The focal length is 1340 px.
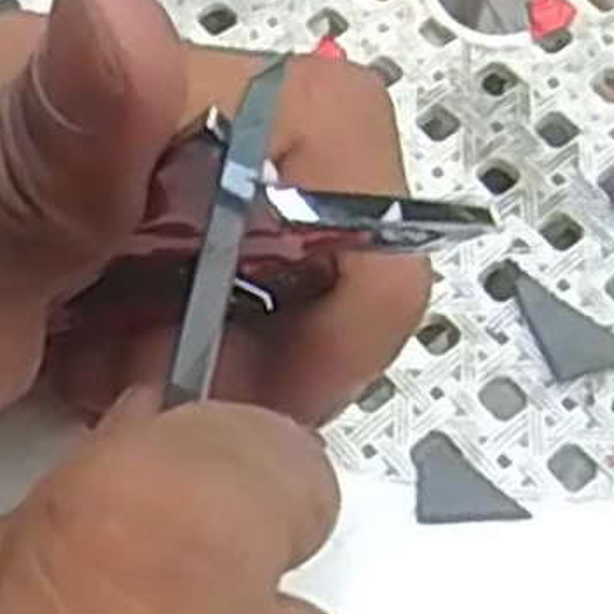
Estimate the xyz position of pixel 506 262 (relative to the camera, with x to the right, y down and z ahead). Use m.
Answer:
(0.036, -0.008, 0.248)

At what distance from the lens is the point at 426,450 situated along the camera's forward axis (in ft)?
0.77

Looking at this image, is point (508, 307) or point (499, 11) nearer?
point (508, 307)

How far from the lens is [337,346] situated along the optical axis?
0.16 m

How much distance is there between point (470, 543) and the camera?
22.6 centimetres

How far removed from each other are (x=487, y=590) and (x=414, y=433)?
2.8cm

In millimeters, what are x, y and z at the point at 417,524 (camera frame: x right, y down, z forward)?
(18, 35, 226)

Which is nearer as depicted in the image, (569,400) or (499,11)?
(569,400)

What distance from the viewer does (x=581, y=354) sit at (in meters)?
0.24

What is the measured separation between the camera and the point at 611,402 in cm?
23.7

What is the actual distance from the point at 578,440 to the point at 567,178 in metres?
0.05

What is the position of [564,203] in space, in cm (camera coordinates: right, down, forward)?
(4.8, -2.0, 25.5)

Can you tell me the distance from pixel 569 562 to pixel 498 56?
0.10 m

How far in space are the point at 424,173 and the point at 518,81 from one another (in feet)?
0.10

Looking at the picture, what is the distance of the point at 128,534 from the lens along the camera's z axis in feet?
0.32

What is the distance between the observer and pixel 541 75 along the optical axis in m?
0.27

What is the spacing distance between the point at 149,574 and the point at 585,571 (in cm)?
14.2

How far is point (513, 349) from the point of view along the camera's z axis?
0.791 feet

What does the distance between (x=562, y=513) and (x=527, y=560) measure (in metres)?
0.01

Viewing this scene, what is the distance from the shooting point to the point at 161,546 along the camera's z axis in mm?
97
